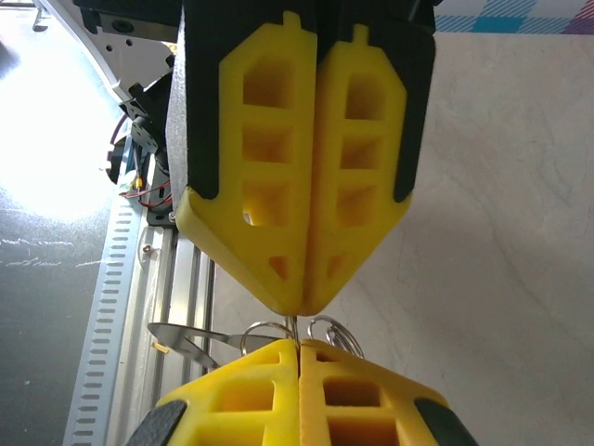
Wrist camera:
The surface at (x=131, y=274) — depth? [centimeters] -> It's 42.8cm away.
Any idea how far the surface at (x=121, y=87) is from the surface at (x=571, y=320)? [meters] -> 0.549m or so.
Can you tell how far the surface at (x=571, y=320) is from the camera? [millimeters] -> About 424mm from the camera.
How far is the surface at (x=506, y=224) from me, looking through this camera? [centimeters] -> I'd estimate 47.0cm.
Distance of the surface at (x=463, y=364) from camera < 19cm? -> no
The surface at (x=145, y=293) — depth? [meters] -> The depth is 0.420m.
